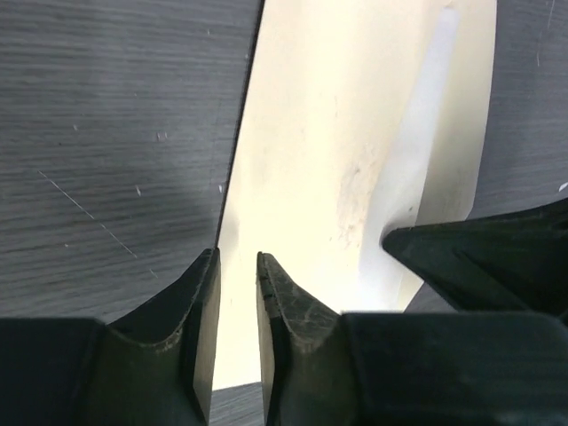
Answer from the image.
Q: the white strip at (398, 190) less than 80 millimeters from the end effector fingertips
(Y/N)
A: N
